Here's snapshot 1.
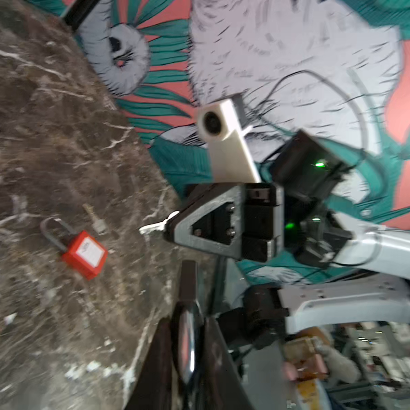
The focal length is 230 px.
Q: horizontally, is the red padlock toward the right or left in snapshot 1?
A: left
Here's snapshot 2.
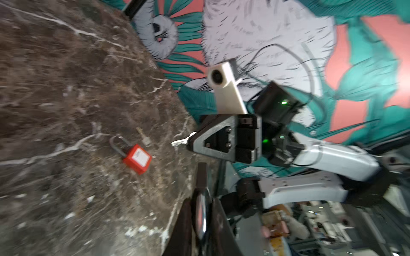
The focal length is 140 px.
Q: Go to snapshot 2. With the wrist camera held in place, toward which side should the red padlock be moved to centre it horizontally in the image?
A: right
